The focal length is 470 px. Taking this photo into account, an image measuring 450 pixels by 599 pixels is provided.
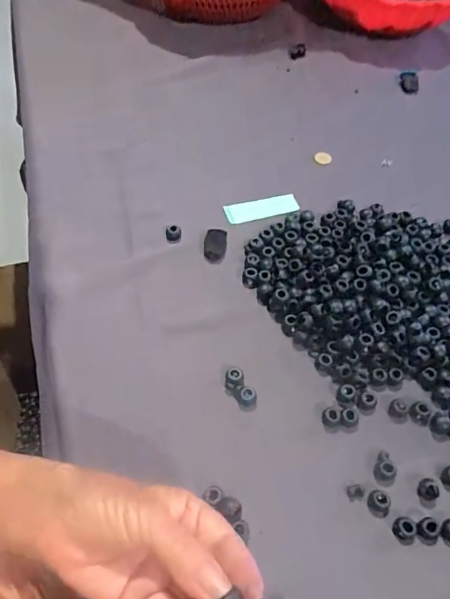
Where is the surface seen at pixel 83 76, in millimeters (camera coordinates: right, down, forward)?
(-216, -336, 740)

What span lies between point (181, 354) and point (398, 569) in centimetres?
23.5

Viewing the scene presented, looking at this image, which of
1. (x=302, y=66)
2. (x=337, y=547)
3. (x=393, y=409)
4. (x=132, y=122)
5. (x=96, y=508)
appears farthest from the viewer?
(x=132, y=122)

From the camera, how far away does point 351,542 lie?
0.33 m

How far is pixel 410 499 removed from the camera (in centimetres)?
34.2

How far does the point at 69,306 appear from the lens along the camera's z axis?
0.42m

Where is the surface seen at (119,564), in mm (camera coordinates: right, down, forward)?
(-59, 147, 245)

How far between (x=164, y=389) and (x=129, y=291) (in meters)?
0.11

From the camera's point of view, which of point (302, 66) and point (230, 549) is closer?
point (230, 549)

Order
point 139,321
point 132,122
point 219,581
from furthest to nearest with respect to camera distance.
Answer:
point 132,122 > point 139,321 > point 219,581

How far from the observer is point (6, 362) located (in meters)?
0.84

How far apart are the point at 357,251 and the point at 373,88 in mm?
301

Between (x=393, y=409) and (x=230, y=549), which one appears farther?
(x=393, y=409)

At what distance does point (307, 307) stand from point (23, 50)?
0.65 metres

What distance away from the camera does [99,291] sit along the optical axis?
0.44 metres

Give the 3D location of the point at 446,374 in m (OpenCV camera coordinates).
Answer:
(0.185, 0.065, 0.389)

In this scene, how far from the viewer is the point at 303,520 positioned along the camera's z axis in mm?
349

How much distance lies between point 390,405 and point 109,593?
0.26m

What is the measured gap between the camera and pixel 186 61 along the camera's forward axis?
66.0 cm

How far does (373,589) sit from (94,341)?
291 mm

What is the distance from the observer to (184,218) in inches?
19.65

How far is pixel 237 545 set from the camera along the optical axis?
24.8 cm

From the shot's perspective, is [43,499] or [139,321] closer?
[43,499]
